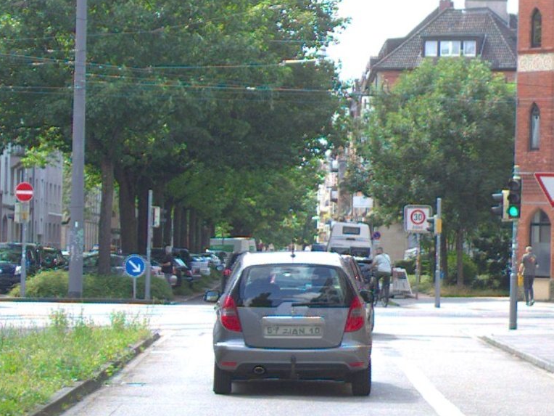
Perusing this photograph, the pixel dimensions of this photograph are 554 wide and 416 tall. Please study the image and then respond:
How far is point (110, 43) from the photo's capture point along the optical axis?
77.1m

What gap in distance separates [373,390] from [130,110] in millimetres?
48182

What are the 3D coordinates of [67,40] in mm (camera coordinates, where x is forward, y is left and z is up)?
(78450, 6583, 5232)

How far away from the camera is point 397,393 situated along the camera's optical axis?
27.7 m

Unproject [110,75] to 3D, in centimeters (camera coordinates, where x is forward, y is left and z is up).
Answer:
(7737, 518, 409)

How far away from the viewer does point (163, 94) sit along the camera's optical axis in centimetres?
7618

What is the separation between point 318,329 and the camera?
1050 inches

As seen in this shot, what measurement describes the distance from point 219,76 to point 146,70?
2.74 metres

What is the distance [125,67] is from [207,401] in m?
51.8

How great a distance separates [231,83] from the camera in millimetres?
78261

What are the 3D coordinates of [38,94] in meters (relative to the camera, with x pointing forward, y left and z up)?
(79.24, 7.59, 3.57)

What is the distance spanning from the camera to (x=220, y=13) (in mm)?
77431

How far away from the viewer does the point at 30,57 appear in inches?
3000

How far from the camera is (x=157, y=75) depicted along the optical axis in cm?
7954

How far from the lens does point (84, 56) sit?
7902cm
